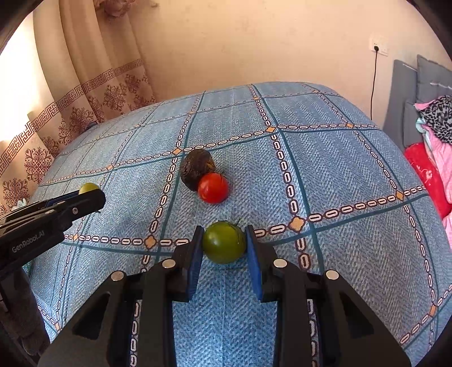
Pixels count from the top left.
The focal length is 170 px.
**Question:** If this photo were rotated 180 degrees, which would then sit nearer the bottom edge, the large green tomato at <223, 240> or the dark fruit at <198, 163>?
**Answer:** The dark fruit

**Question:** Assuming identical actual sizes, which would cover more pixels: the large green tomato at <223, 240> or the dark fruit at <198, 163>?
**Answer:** The large green tomato

